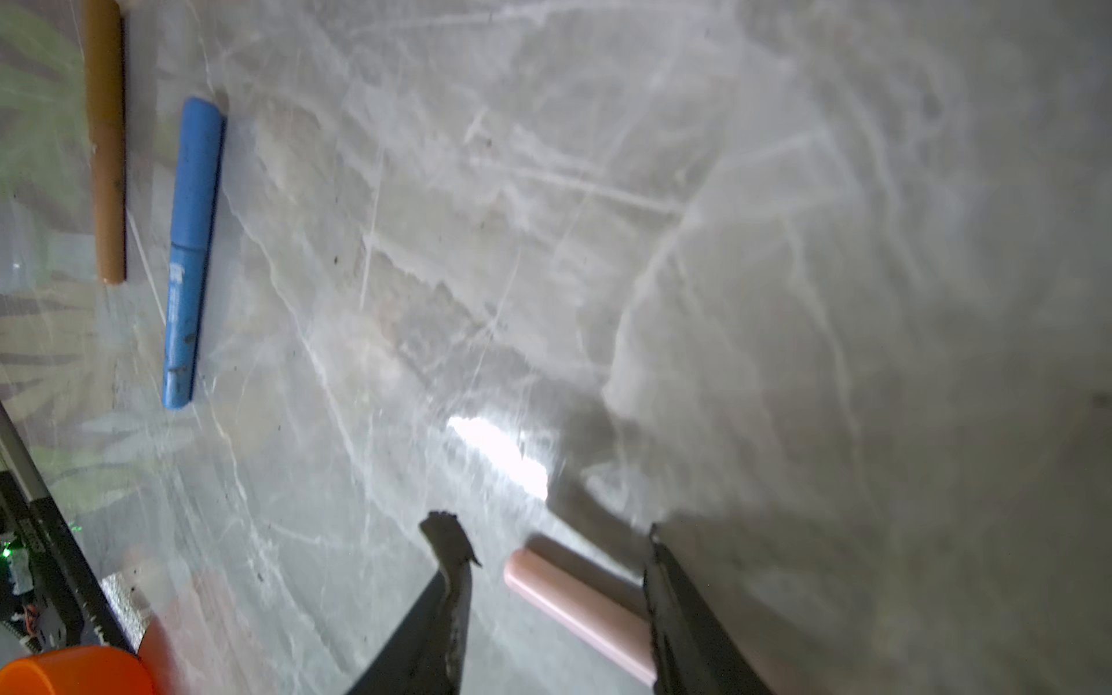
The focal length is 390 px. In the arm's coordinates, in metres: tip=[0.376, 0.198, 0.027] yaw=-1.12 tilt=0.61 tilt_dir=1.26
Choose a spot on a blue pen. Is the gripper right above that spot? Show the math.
Blue pen: at (202, 119)
Where the gripper would land: (576, 536)
Gap right in the image ≈ -0.162 m
Gap up in the image ≈ 0.133 m
Image right, in the arm's axes = (cos(yaw), sin(yaw)) = (cos(-1.12), sin(-1.12)) = (0.436, -0.900)
Image up, in the arm's axes = (-sin(yaw), cos(yaw)) = (0.900, 0.436)
Move = gap right * image right + gap up * image up = -0.162 * (0.436, -0.900) + 0.133 * (0.900, 0.436) = (0.049, 0.204) m
Goal = tip + move = (0.376, 0.198) + (0.049, 0.204) = (0.425, 0.402) m
Distance to move = sqrt(0.049^2 + 0.204^2) = 0.210 m
Lined up (within 0.02 m)? 0.210 >= 0.02, so no
